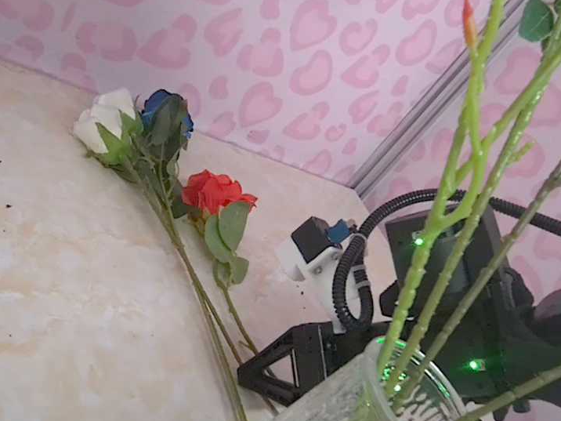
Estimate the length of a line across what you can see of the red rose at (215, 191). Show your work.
Physical span ≈ 6.9 cm
Endpoints: (182, 198), (241, 186)
Span in the image = √((241 - 182)² + (198 - 186)²) = 60 px
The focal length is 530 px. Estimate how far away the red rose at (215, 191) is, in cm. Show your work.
Depth = focal length · physical span / span in the image = 530 · 6.9 / 60 = 61.0 cm
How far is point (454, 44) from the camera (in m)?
0.848
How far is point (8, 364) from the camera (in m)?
0.354
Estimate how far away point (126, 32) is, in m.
0.644
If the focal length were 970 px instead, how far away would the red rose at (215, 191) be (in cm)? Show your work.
Depth = focal length · physical span / span in the image = 970 · 6.9 / 60 = 111.5 cm
